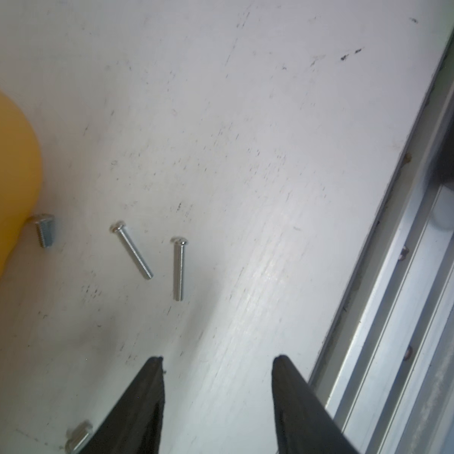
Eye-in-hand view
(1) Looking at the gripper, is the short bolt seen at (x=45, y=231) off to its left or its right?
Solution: left
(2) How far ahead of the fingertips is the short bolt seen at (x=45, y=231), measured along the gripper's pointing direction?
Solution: approximately 53 millimeters
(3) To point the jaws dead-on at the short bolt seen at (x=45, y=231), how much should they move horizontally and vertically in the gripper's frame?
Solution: left by 90 millimeters, then up by 25 millimeters
